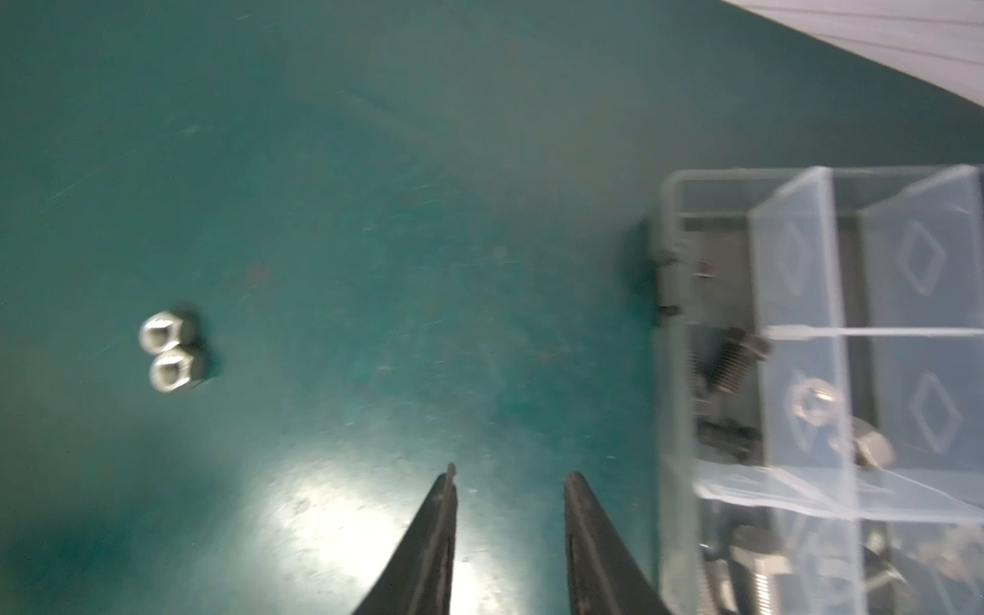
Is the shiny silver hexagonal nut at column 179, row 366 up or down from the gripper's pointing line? Down
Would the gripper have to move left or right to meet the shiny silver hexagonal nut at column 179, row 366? Left
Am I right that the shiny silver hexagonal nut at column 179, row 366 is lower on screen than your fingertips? No
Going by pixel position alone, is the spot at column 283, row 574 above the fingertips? No
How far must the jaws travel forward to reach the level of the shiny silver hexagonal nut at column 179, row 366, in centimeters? About 12.3 cm
